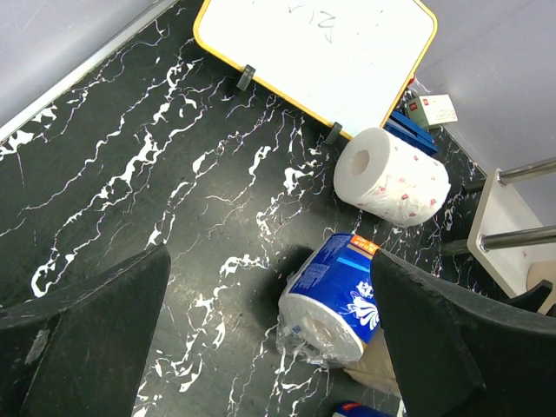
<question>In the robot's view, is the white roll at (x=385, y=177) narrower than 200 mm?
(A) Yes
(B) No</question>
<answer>A</answer>
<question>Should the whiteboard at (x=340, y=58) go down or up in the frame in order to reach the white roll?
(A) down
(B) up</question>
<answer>A</answer>
